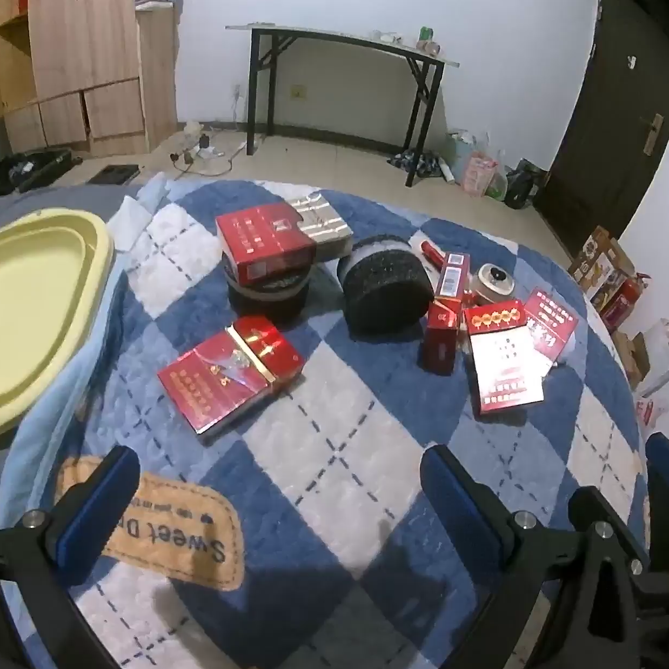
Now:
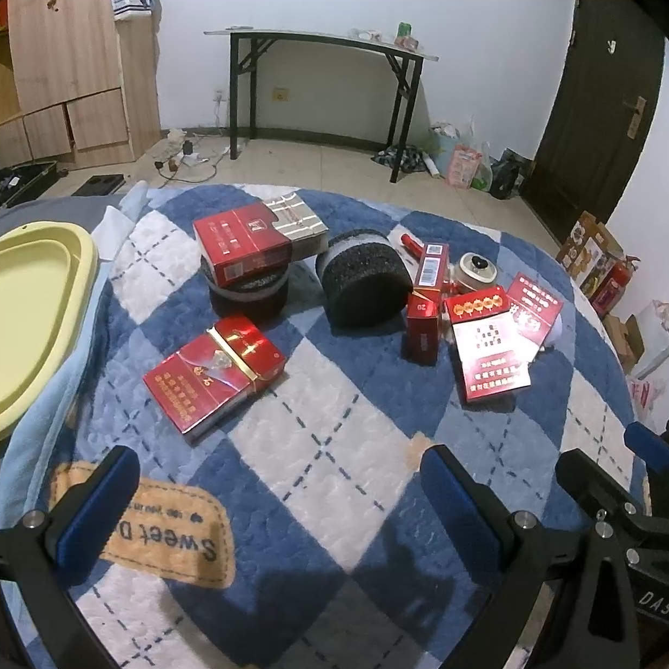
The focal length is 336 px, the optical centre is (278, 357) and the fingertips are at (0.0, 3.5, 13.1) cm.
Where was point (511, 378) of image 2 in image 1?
[525, 392]
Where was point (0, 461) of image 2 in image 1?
[6, 451]
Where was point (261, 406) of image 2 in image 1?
[276, 408]
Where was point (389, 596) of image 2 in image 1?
[393, 603]
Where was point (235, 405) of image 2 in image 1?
[251, 406]
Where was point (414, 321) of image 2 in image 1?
[434, 331]
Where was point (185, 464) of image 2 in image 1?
[197, 463]
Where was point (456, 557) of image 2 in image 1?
[459, 562]
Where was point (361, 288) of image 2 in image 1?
[383, 295]
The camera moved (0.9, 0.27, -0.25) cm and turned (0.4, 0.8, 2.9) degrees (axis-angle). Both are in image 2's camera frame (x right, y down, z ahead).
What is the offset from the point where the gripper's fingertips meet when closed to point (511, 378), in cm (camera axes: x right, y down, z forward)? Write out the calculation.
Same point in image 1: (525, 392)
Lens distortion: too large to triangulate
Depth by eye ≈ 19.6 cm
Right of the camera ≈ 16.6 cm
Down from the camera ≈ 1.5 cm
Offset = (right, down, depth) - fingertips = (16.6, 1.5, 19.6) - (0.0, 3.5, 13.1) = (16.6, -2.0, 6.5) cm
Is that point where the fingertips would close? no
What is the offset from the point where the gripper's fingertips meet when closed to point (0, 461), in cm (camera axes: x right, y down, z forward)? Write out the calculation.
Same point in image 1: (6, 451)
Lens distortion: too large to triangulate
Depth by eye ≈ 17.1 cm
Right of the camera ≈ -20.1 cm
Down from the camera ≈ 7.5 cm
Offset = (right, down, depth) - fingertips = (-20.1, 7.5, 17.1) - (0.0, 3.5, 13.1) = (-20.1, 4.0, 4.0) cm
Is that point where the fingertips would close? no
